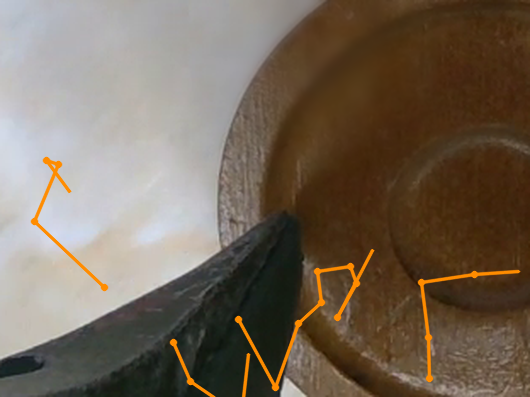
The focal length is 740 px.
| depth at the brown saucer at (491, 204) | 148 mm |
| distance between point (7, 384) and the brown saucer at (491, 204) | 101 mm |
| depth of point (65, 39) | 166 mm |
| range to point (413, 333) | 162 mm |
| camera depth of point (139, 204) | 174 mm |
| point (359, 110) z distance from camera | 151 mm |
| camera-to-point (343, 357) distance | 168 mm |
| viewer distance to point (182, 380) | 87 mm |
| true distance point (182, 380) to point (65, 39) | 101 mm |
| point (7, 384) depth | 74 mm |
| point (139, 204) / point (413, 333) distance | 67 mm |
